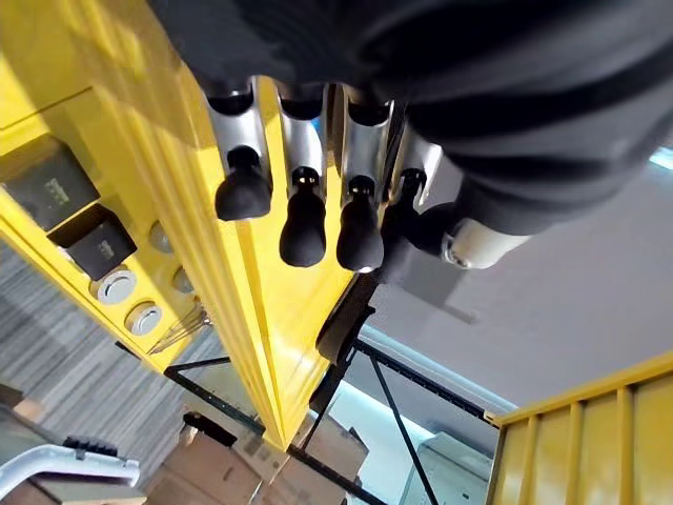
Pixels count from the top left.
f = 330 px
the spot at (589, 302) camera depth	993 mm
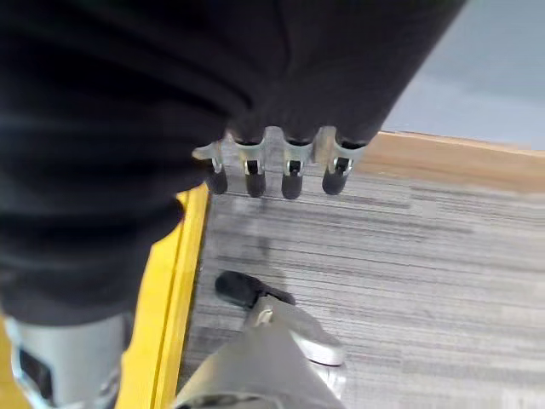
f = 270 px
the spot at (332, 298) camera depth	602 mm
